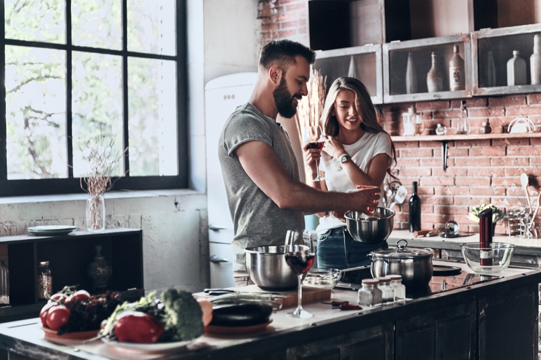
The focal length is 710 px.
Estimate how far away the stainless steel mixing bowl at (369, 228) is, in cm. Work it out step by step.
Edge pixels: (346, 225), (393, 225)
True size ~ 19.7 cm
Apparent size = 393 - 346 = 47 px
Depth = focal length * true size / apparent size = 710 * 19.7 / 47 = 297.6 cm
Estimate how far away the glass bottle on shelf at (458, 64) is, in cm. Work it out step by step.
Edge pixels: (455, 43), (457, 90)
True size ~ 32.2 cm
Apparent size = sqrt((457 - 455)**2 + (90 - 43)**2) = 47 px
Depth = focal length * true size / apparent size = 710 * 32.2 / 47 = 486.4 cm
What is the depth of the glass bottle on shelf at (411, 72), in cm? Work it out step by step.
Edge pixels: (411, 52), (410, 93)
True size ~ 30.0 cm
Apparent size = sqrt((411 - 410)**2 + (93 - 52)**2) = 41 px
Depth = focal length * true size / apparent size = 710 * 30.0 / 41 = 519.5 cm
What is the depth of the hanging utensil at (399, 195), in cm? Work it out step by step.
Edge pixels: (404, 186), (390, 208)
True size ~ 19.7 cm
Apparent size = sqrt((404 - 390)**2 + (208 - 186)**2) = 26 px
Depth = focal length * true size / apparent size = 710 * 19.7 / 26 = 538.0 cm
